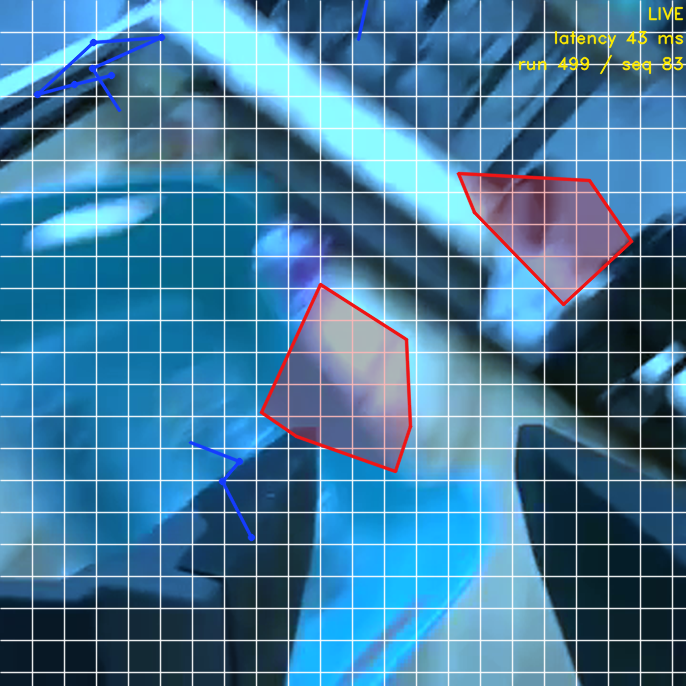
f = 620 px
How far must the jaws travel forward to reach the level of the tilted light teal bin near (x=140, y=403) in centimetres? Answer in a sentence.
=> In the pointing direction, the distance still to close between the jaws and the tilted light teal bin near (x=140, y=403) is 15.7 cm.
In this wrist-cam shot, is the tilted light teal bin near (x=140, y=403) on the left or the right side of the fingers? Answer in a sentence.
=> The tilted light teal bin near (x=140, y=403) lies to the gripper's left.
